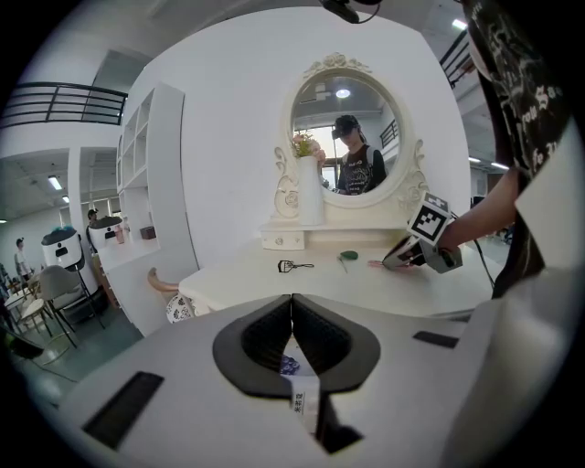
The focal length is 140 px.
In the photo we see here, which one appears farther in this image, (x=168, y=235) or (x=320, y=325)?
(x=168, y=235)

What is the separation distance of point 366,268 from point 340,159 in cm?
43.5

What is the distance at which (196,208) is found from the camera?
801 mm

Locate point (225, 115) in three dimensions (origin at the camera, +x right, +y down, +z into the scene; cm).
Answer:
(-36.1, -63.7, 58.8)

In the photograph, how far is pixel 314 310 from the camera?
79 millimetres

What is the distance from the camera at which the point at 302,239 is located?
493 millimetres

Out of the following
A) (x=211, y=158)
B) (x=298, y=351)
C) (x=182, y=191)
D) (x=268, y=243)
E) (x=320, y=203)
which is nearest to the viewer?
(x=298, y=351)

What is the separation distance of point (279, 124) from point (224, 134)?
1.094 feet

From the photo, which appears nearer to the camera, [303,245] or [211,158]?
[303,245]

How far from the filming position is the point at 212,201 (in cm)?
74.4

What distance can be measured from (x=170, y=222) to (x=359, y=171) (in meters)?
1.10

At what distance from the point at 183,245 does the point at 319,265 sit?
0.94 meters

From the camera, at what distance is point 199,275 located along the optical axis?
356mm

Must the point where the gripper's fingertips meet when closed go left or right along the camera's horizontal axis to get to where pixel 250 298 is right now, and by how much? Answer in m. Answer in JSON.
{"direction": "left", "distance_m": 0.091}

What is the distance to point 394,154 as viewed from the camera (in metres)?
0.44

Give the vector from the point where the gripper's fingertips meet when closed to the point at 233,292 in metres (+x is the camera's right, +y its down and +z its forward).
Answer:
(-0.138, 0.089, 0.174)

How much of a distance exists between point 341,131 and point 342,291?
1.961ft

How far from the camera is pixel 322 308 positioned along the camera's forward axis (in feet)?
0.27

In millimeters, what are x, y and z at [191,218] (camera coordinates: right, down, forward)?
(-693, -81, 841)

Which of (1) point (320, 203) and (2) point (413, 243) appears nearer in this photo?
(2) point (413, 243)

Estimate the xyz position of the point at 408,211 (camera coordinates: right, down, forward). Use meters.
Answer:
(0.473, -0.076, 0.454)

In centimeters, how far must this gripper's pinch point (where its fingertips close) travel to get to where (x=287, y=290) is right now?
19.4

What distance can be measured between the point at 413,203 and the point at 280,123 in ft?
2.12

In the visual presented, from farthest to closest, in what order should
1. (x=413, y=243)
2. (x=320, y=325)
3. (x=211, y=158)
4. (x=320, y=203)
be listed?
(x=211, y=158) → (x=320, y=203) → (x=413, y=243) → (x=320, y=325)

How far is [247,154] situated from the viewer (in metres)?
0.61

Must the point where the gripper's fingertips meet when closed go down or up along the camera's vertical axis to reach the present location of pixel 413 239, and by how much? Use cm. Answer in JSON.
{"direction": "up", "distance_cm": 3.5}

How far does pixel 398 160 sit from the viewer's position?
0.43m
